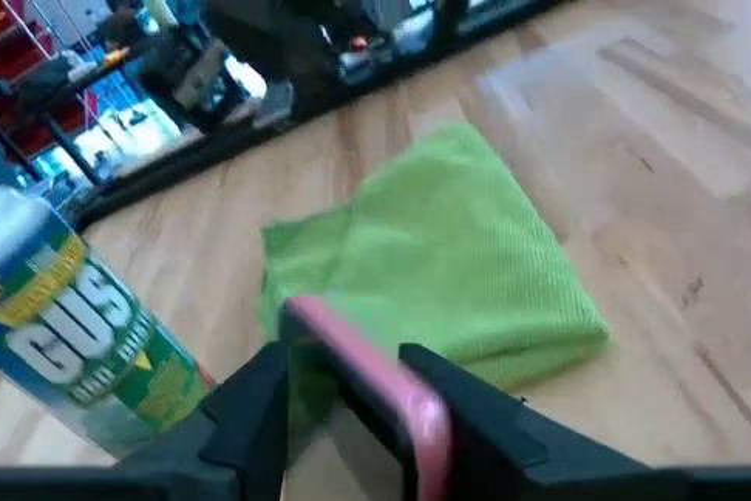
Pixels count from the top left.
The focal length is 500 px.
> In which direction and by how much should the end effector translate sideways to align with the phone at column 368, row 418 in centimeters? Reply in plain English.
0.1 cm to the right to line up with the phone at column 368, row 418.
> Is the cloth at column 433, row 262 beyond where the jaws end up after a 8 cm advance along their pointing direction? (Y/N)
Y
> What lateral correction lines the TCP up with the cloth at column 433, row 262 in centimeters? Reply in plain English.
Something like 6.2 cm to the right.
